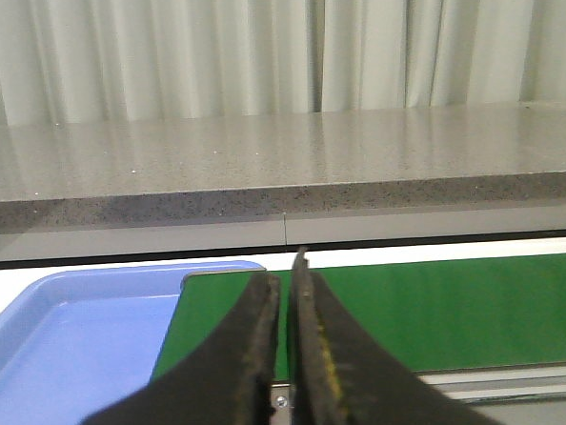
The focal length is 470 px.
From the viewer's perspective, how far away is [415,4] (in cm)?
108.5

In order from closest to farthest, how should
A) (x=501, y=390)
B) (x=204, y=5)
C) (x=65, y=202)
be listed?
(x=501, y=390) < (x=65, y=202) < (x=204, y=5)

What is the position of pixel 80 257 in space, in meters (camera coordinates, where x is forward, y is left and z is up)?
(0.638, 0.272, -0.060)

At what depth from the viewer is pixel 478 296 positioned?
1.258 feet

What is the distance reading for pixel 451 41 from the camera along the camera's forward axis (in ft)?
3.645

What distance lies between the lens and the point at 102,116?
1.170m

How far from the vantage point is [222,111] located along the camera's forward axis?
1.194 m

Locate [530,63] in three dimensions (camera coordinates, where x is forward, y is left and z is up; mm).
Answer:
(1160, -619, 373)

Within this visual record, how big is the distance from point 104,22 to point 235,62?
1.027ft

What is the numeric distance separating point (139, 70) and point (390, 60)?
0.605 metres

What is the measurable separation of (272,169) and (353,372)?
2.052 feet

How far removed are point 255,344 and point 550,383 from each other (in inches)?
11.90

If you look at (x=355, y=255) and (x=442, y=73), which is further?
(x=442, y=73)

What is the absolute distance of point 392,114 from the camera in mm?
1089

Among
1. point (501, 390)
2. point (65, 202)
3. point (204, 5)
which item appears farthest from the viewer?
point (204, 5)

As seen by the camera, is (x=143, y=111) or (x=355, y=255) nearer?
(x=355, y=255)

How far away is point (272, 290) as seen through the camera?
0.351 ft

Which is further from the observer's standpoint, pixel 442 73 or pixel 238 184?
pixel 442 73

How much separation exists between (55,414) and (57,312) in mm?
162

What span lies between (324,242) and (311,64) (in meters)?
0.635

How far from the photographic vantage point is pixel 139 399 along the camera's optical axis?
0.216ft

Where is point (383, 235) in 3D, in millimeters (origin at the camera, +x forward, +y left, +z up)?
(640, -138, -32)

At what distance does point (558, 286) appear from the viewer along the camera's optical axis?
1.284ft
